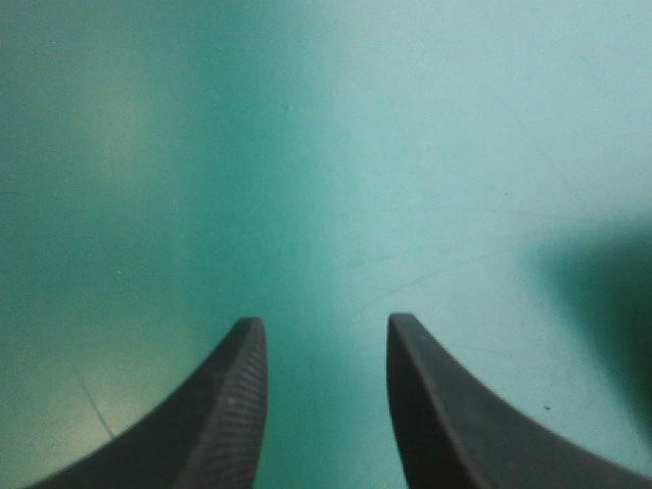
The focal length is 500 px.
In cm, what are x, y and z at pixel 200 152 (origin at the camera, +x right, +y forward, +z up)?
(-7.5, 30.2, 5.5)

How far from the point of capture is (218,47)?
0.317 metres

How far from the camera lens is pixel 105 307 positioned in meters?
0.281

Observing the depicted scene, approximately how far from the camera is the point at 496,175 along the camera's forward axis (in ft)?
0.977

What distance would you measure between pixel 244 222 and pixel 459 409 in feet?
0.746

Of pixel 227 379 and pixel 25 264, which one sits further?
pixel 25 264

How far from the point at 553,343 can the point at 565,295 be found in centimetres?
2.8

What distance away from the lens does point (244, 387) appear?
9.5 centimetres

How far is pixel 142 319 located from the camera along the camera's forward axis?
0.280 m

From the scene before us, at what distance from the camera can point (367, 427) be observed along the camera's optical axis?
0.268 meters

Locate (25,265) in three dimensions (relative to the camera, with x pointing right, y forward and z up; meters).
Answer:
(-0.169, 0.287, -0.012)

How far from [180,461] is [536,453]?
0.147 ft

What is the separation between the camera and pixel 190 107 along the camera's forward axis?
1.011 ft

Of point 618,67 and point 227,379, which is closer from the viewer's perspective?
point 227,379

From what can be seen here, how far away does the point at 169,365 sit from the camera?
0.901 ft

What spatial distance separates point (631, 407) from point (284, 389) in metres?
0.180

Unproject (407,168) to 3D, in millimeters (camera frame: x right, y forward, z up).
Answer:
(48, 299, 45)

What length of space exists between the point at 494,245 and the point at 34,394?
261mm

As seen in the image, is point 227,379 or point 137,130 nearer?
point 227,379

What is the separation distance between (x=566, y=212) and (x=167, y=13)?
0.907ft

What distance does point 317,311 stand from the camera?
0.281 metres
